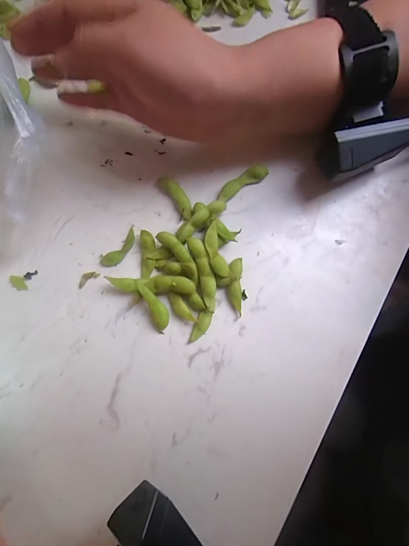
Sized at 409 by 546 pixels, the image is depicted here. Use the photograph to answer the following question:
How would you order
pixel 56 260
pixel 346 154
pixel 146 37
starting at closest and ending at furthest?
pixel 146 37 → pixel 346 154 → pixel 56 260

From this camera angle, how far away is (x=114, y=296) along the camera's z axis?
0.777ft

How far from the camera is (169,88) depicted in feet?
0.585

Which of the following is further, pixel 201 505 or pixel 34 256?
pixel 34 256

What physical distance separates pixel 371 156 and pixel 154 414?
0.257m

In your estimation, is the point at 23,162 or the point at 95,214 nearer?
the point at 23,162

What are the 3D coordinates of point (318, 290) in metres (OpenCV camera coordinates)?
(0.095, 0.015, 0.237)

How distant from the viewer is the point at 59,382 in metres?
0.227

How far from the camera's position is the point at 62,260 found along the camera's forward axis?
0.799 feet

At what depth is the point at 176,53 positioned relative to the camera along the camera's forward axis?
169 millimetres

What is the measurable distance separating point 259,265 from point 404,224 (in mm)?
130

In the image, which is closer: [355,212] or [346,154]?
[346,154]

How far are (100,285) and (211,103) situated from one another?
0.161 metres

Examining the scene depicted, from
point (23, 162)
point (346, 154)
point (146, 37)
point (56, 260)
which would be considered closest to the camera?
point (146, 37)

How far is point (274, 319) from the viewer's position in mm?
233

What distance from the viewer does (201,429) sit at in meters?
0.218

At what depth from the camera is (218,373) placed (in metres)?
0.225

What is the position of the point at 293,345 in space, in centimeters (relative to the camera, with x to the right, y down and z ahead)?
(7.1, 5.8, 22.9)

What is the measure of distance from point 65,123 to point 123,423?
269mm

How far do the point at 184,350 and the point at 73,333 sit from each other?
9.2cm

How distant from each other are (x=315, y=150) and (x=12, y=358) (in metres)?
0.303

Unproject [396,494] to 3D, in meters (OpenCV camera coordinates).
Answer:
(0.157, 0.181, 0.233)

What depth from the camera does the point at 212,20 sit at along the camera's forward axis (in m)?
0.283
